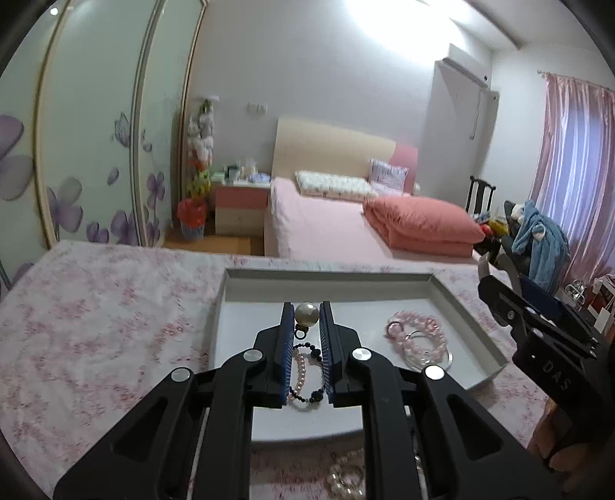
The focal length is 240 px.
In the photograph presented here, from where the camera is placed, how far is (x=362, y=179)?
214.5 cm

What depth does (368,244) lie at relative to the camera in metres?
1.23

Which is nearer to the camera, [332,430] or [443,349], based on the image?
[332,430]

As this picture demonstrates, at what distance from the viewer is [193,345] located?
0.21 metres

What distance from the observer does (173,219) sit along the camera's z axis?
190.4 cm

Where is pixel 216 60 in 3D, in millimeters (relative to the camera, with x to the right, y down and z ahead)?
(-800, -1677, 1483)

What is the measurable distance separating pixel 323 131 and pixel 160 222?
1.59 m

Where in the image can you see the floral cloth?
[95,319]

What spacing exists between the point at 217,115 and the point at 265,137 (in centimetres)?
49.2

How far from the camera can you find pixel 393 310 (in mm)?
309

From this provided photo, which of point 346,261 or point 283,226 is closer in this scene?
point 346,261

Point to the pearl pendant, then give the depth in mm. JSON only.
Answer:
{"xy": [306, 314], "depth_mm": 129}

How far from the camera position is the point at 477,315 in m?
0.32

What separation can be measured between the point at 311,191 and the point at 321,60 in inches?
50.83

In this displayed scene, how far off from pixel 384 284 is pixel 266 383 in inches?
11.76

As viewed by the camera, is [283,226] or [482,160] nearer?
[283,226]

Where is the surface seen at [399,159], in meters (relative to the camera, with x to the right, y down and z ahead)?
(0.939, -0.919, 2.163)

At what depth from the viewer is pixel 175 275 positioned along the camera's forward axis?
0.30 metres

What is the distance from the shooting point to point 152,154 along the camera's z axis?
1280 millimetres
